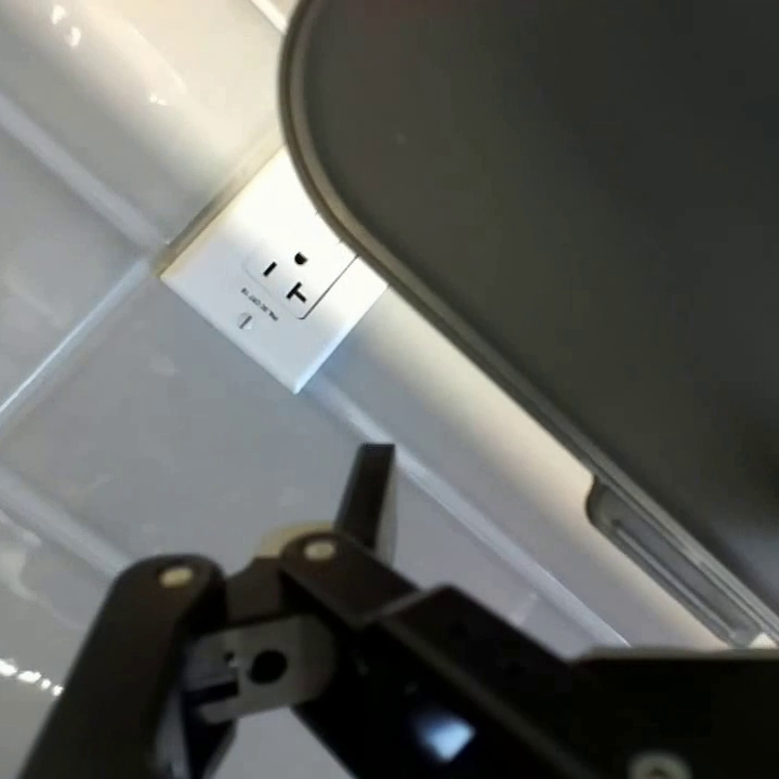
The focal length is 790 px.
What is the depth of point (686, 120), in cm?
16.3
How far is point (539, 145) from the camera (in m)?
0.157
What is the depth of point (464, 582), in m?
0.368
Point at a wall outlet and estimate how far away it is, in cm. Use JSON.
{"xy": [265, 272], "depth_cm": 32.1}
